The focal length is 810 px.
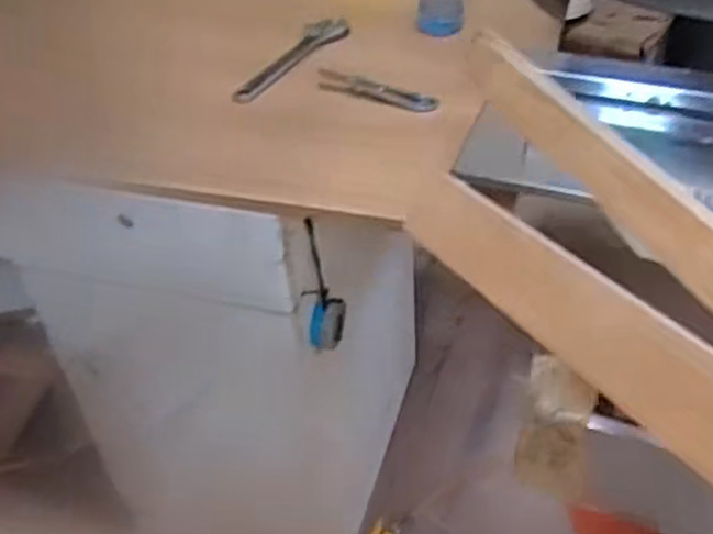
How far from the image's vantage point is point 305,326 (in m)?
1.012

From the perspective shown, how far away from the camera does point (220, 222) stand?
88.6cm

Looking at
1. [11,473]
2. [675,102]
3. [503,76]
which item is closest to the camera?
[503,76]

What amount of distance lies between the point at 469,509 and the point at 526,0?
2.819 ft

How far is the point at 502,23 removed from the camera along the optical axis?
1082mm

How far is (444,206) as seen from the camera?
1.831 feet

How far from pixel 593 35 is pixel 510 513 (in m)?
1.158

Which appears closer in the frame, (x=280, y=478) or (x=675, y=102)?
(x=675, y=102)

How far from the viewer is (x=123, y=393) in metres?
1.170

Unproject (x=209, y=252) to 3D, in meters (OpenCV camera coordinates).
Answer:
(-0.170, -0.017, 0.937)

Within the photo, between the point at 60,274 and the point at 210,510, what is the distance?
43.6 cm

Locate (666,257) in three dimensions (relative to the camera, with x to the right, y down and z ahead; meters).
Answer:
(0.166, -0.005, 0.433)

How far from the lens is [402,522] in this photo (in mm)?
1439

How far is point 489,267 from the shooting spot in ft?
1.668

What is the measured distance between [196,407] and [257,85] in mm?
462

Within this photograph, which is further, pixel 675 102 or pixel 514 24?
pixel 514 24

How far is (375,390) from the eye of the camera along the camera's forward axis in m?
1.361

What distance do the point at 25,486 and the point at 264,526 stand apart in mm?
658

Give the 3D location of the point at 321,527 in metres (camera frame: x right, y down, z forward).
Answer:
(-0.052, 0.387, 1.202)

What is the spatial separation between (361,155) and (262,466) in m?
0.528

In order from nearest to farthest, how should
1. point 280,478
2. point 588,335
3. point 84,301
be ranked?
point 588,335 < point 84,301 < point 280,478

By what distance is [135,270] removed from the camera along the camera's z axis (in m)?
1.013

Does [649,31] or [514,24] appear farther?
[649,31]
